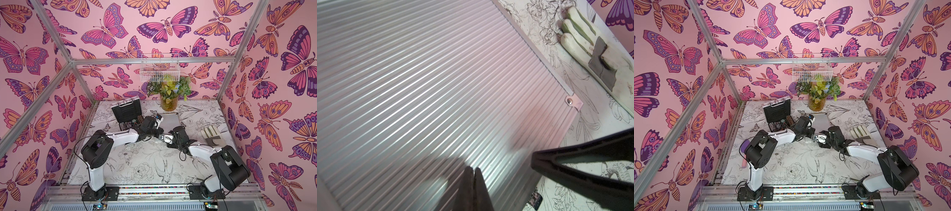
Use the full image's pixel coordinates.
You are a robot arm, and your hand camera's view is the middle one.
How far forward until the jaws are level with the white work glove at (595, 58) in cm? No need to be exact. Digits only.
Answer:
24
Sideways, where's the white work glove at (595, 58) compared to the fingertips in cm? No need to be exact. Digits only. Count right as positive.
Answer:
26
